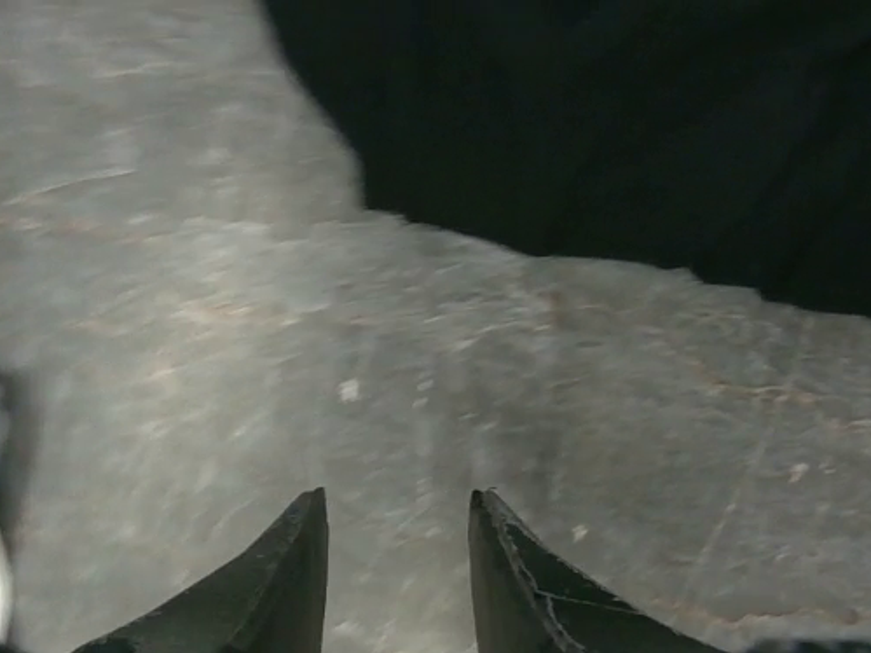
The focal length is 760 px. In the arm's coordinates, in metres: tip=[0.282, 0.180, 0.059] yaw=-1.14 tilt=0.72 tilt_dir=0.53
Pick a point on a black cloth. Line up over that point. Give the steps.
Black cloth: pixel (864, 156)
Spot straight below the gripper: (418, 449)
Error right in the image ≈ 0.088 m
Error up in the image ≈ 0.067 m
Image right, in the arm's axes = (cos(yaw), sin(yaw)) = (cos(-1.14), sin(-1.14)) = (0.418, -0.909)
Image up, in the arm's axes = (-sin(yaw), cos(yaw)) = (0.909, 0.418)
Move = error right × image right + error up × image up = 0.088 × (0.418, -0.909) + 0.067 × (0.909, 0.418) = (0.098, -0.052) m
Goal = tip + move = (0.282, 0.180) + (0.098, -0.052) = (0.380, 0.128) m
Distance to move = √(0.098² + (-0.052)²) = 0.111 m
Lined up before the move (within 0.02 m)? 0.111 ≥ 0.02, so no
